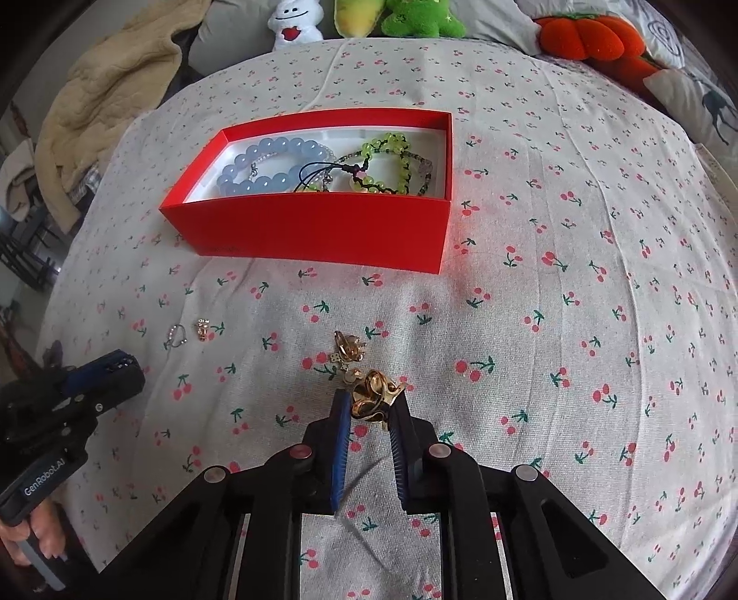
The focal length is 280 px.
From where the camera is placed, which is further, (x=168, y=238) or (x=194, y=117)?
(x=194, y=117)

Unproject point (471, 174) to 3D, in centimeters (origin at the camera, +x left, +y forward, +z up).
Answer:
(-7.5, 18.1, 11.2)

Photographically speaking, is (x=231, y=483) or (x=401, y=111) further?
(x=401, y=111)

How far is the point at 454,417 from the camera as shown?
0.122 meters

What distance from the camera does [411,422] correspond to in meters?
0.091

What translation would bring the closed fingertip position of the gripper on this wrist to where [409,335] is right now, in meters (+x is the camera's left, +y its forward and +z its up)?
(-0.018, 0.012, 0.031)

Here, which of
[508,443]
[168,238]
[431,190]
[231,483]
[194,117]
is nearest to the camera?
[231,483]

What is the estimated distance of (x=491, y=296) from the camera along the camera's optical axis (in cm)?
14.0

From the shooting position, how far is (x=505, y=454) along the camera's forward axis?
11.0 centimetres

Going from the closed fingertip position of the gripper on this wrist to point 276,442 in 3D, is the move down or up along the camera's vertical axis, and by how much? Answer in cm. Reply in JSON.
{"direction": "down", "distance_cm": 2.1}

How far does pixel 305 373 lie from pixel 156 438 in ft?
0.357

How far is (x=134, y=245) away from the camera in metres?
0.197

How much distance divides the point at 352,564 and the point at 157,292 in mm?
216

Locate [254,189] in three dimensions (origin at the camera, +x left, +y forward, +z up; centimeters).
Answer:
(6.8, 14.4, 8.0)

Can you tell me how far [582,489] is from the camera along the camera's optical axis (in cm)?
9.3

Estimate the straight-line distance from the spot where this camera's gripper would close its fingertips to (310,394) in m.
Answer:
0.032

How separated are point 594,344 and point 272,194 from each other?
0.184 metres

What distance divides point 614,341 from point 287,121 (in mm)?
256

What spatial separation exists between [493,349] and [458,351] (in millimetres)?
18

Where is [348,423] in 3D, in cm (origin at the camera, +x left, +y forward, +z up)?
(0.8, 9.5, -3.4)

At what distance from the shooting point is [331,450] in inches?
3.03

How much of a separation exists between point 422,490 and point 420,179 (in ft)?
0.472

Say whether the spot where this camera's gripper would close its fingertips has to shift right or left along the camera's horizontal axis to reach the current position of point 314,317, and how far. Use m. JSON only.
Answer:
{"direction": "left", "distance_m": 0.031}

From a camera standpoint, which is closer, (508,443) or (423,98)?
(508,443)

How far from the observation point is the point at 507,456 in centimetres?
10.9

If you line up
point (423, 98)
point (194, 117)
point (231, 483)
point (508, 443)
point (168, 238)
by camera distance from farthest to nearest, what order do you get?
point (194, 117), point (423, 98), point (168, 238), point (508, 443), point (231, 483)

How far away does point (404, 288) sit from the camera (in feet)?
0.493
